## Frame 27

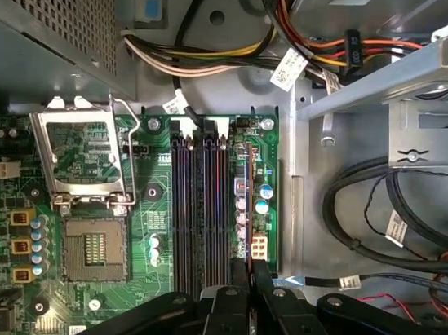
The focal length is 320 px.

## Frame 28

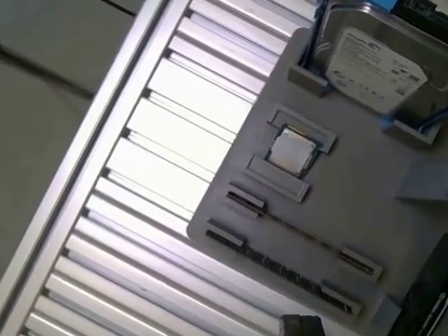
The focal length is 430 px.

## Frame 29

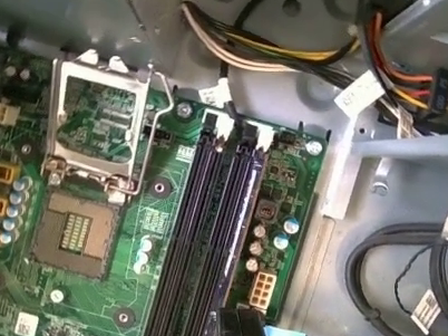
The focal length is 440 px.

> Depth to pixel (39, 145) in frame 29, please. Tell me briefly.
Estimated at 23.5cm.
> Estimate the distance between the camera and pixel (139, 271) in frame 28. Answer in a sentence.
Its depth is about 38.0cm.
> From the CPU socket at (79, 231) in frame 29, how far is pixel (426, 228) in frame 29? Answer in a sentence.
I get 19.1cm.
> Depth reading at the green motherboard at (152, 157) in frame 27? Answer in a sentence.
The depth is 20.7cm.
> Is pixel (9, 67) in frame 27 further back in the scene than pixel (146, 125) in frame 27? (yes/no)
no
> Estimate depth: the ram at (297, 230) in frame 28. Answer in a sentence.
The ram at (297, 230) in frame 28 sits about 35.6cm away.
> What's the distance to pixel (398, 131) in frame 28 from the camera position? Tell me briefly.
Somewhere near 32.7cm.
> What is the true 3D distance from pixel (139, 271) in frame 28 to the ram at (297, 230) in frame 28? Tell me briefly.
Looks like 14.3cm.
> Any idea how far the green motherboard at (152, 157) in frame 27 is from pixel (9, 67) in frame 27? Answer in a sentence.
My estimate is 9.7cm.
